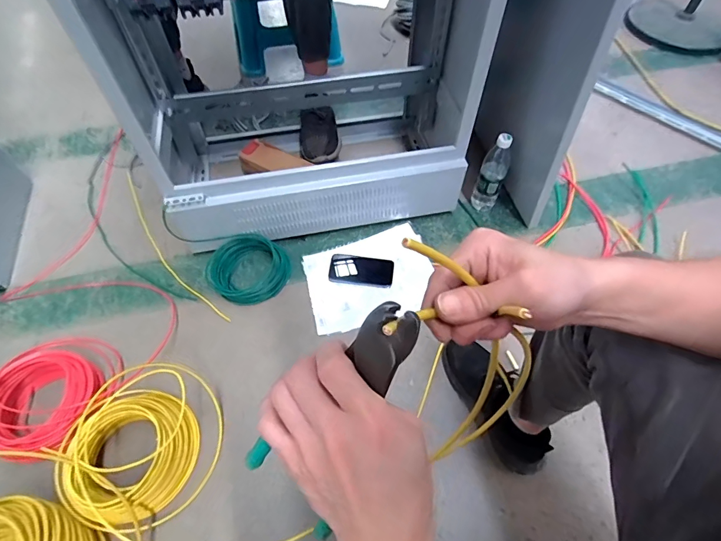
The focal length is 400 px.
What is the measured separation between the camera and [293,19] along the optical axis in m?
0.999

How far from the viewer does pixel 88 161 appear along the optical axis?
1204mm

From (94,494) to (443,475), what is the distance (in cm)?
59.3

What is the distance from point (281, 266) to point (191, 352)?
282 mm

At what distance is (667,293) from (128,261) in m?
1.086

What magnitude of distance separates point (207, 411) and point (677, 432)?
30.01 inches

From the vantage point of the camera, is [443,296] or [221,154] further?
[221,154]

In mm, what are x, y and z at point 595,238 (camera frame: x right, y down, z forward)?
(632, -85, 1083)

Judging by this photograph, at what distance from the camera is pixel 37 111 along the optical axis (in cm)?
140.8

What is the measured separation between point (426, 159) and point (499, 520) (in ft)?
2.451

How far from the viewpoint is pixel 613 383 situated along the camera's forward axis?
0.400 meters

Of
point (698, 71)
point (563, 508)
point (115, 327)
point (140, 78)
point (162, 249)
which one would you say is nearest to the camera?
point (563, 508)

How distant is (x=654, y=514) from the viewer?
15.69 inches

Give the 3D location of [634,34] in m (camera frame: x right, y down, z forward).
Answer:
(1.037, -0.894, 1.525)

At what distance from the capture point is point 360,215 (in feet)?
3.327

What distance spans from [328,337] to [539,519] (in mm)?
524

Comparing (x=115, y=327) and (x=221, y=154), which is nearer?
(x=115, y=327)

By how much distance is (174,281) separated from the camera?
3.256 ft

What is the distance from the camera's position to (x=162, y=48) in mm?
935

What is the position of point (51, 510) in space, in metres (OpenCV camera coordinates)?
(-0.503, 0.391, 0.656)

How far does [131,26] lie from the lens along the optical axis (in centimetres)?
77.0

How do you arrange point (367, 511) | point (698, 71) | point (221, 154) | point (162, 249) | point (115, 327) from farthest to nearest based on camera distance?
point (698, 71)
point (221, 154)
point (162, 249)
point (115, 327)
point (367, 511)

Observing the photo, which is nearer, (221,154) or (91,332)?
(91,332)
